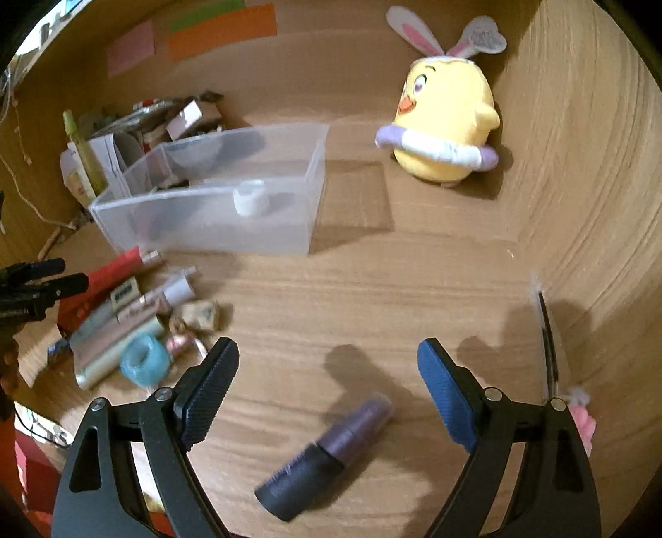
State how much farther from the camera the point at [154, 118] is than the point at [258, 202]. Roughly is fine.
About 99 mm.

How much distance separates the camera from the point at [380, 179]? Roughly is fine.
About 317 mm.

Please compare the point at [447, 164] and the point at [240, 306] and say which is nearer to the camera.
The point at [240, 306].

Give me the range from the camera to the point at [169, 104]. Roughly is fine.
About 293 mm.

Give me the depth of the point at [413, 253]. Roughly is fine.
About 224 mm.

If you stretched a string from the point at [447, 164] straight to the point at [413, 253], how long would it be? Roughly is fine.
About 110 mm.

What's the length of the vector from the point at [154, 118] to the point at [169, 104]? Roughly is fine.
About 36 mm.

